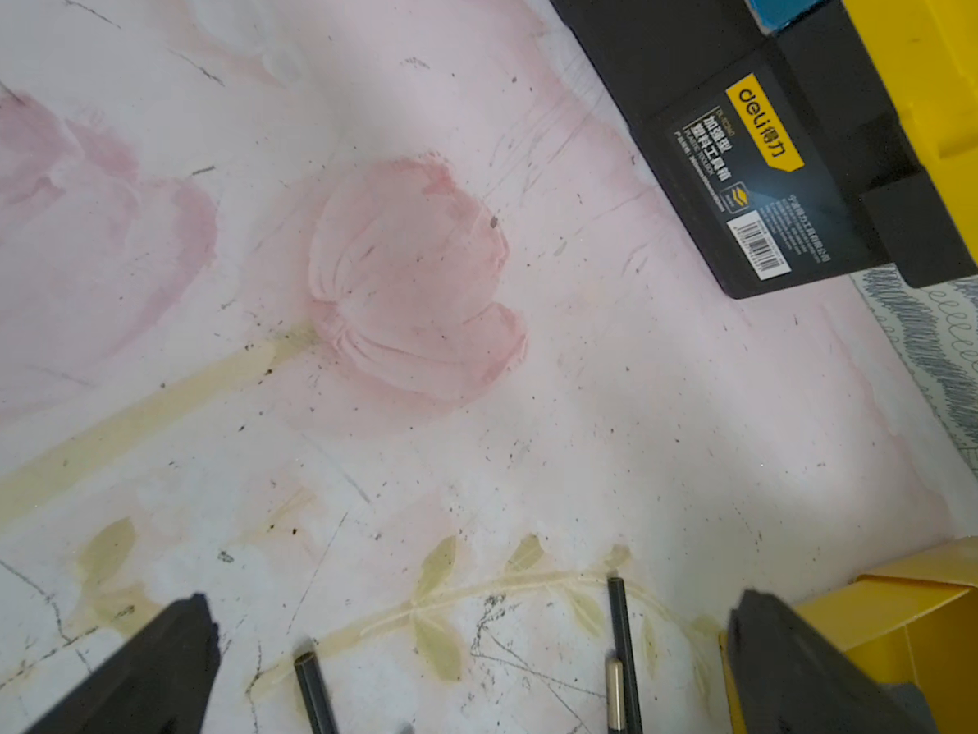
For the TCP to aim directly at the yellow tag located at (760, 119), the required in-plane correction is 15.4 centimetres right and 4.3 centimetres up.
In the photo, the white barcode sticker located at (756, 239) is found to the right of the gripper.
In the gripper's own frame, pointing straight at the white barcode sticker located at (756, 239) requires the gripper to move down.
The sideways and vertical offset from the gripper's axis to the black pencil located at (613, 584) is 6.8 centimetres right and 14.1 centimetres down.
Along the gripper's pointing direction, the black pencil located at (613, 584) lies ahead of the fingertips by 12.2 centimetres.
